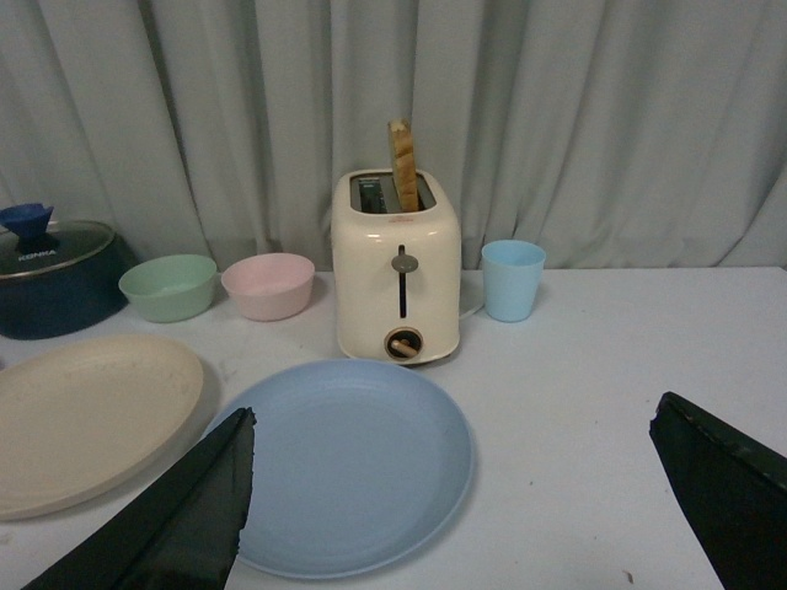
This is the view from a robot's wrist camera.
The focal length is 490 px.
Given the blue plate and the pale cup, the farther one from the lens is the pale cup.
From the image, the width of the pale cup is estimated at 6.7 cm.
From where the picture was taken, the cream toaster is about 47.3 cm away.
In the real world, the longest dimension of the pale cup is about 10.7 cm.
